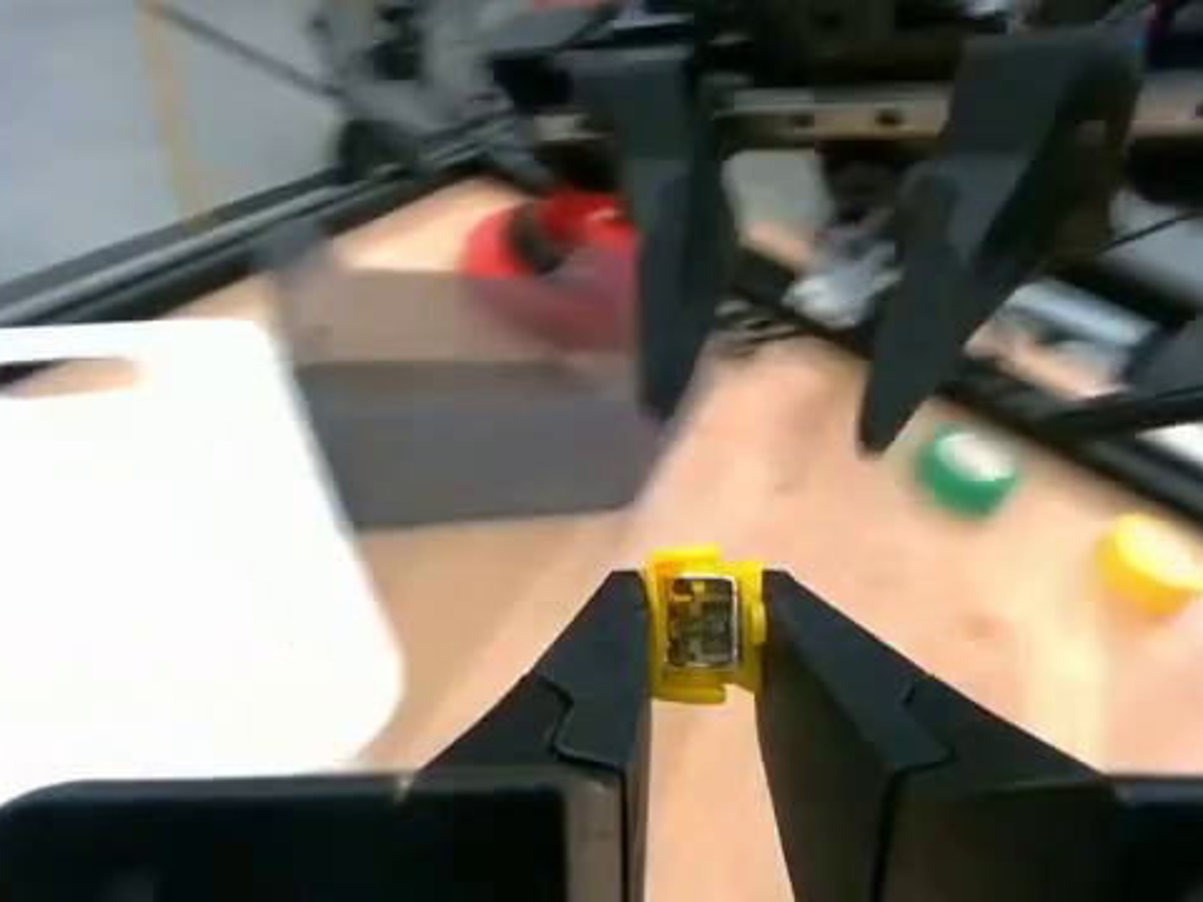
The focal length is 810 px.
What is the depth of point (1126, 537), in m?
0.498
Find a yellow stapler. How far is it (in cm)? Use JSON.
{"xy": [695, 625], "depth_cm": 9.6}
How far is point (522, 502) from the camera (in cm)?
39.0
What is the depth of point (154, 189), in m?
2.165
